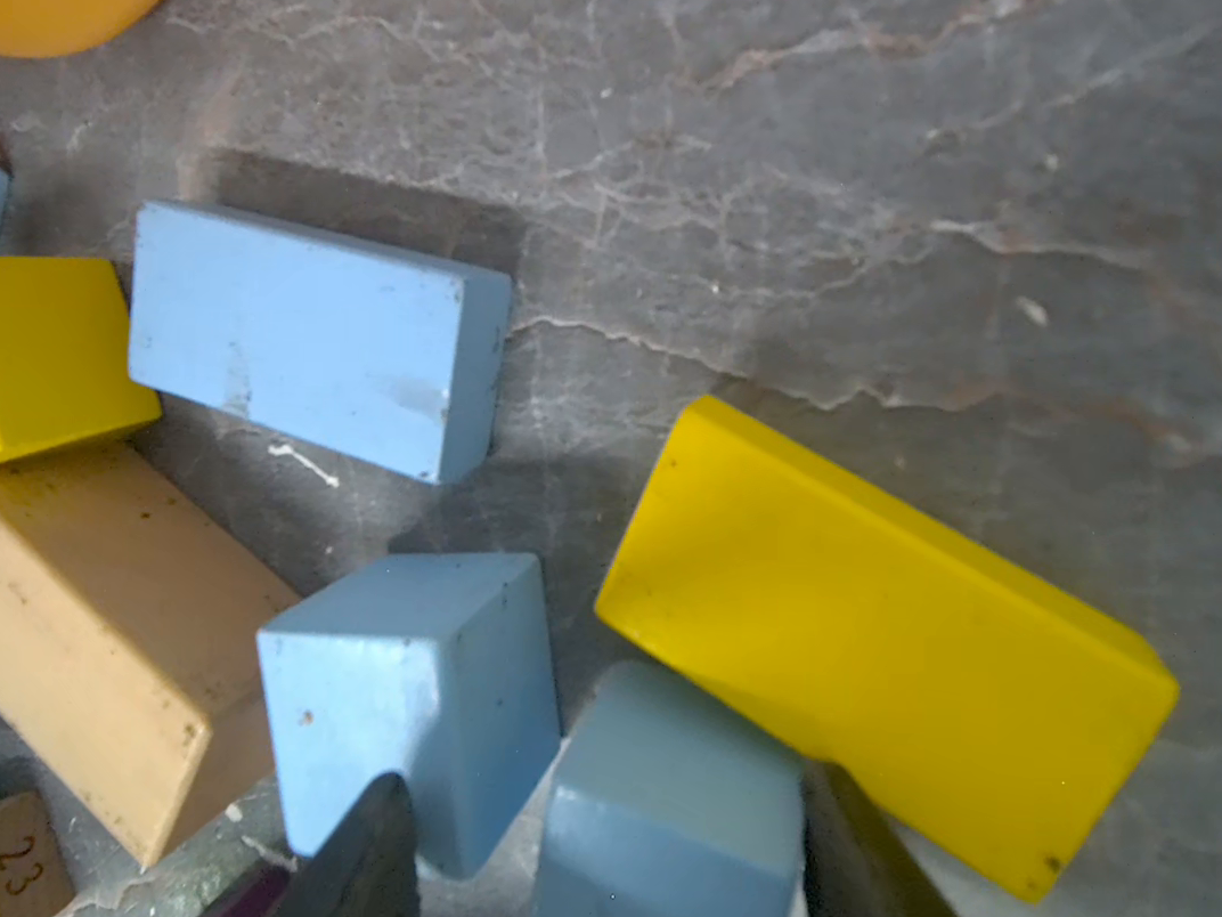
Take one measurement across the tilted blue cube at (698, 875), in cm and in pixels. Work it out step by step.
True size ≈ 2.9 cm
Endpoints: (542, 834), (793, 901)
Size in the image = √((793 - 542)² + (901 - 834)²) = 260 px
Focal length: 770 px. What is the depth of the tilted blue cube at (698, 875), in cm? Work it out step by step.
Depth = focal length · true size / size in the image = 770 · 2.9 / 260 = 8.6 cm
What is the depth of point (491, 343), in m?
0.114
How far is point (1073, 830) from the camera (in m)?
0.085
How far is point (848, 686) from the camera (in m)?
0.092
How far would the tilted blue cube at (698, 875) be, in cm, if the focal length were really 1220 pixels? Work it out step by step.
Depth = focal length · true size / size in the image = 1220 · 2.9 / 260 = 13.6 cm
